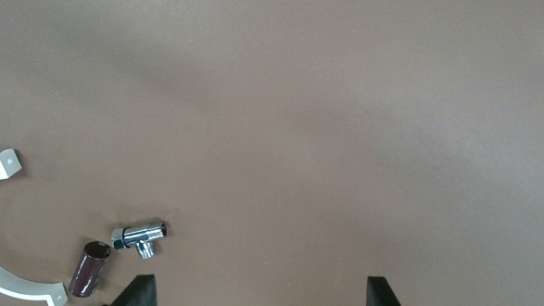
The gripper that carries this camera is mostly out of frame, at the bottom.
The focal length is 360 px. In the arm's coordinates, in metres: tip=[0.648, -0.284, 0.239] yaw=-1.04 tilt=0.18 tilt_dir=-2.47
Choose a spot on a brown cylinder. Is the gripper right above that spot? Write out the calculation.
Brown cylinder: pixel (89, 269)
Where the gripper would land: (268, 158)
Offset right in the picture ≈ -0.210 m
Offset up in the picture ≈ -0.123 m
Picture right, in the arm's axes = (cos(yaw), sin(yaw)) = (cos(-1.04), sin(-1.04)) = (0.506, -0.862)
Picture up, in the arm's axes = (-sin(yaw), cos(yaw)) = (0.862, 0.506)
Move = offset right × picture right + offset up × picture up = -0.210 × (0.506, -0.862) + (-0.123) × (0.862, 0.506) = (-0.212, 0.119) m
Goal = tip + move = (0.648, -0.284) + (-0.212, 0.119) = (0.436, -0.165) m
Distance to move = √((-0.212)² + 0.119²) = 0.243 m
Lined up (within 0.02 m)? 0.243 ≥ 0.02, so no
